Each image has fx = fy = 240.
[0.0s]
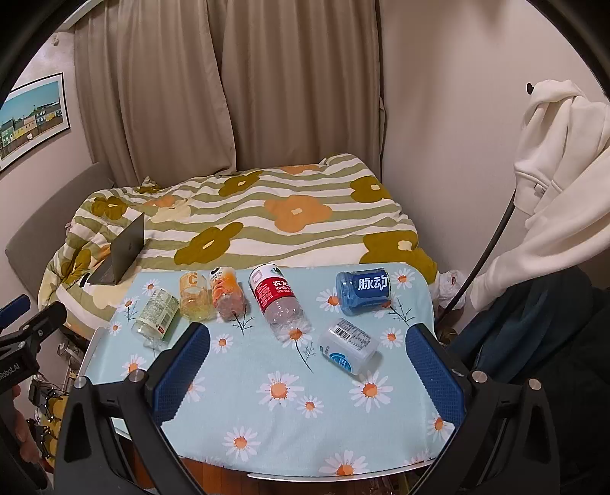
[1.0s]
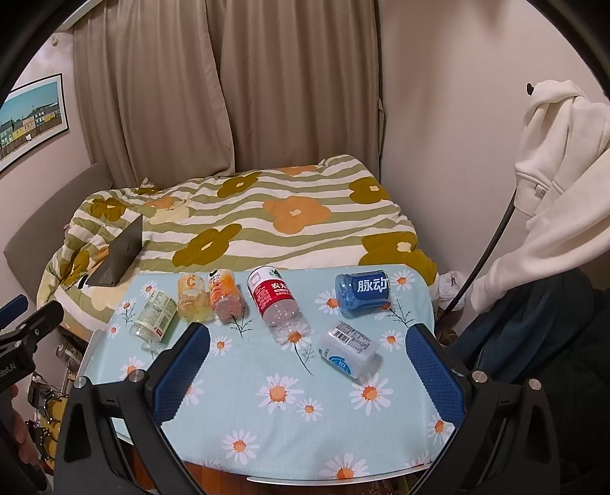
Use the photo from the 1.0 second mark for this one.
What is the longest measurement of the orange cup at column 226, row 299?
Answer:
It's 10.1 centimetres long.
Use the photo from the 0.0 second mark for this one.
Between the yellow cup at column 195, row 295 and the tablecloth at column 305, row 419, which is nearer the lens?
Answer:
The tablecloth is in front.
